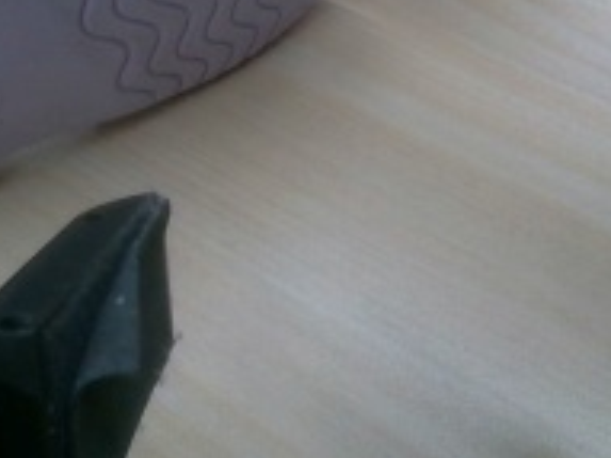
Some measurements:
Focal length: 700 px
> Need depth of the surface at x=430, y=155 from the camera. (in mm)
Approximately 163 mm.
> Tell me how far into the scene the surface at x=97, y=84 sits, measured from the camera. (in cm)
That's 15.3 cm.
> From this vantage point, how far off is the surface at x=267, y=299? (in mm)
147 mm or so.
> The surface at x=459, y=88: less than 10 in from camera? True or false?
true
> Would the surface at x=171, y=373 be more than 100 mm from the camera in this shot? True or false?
true
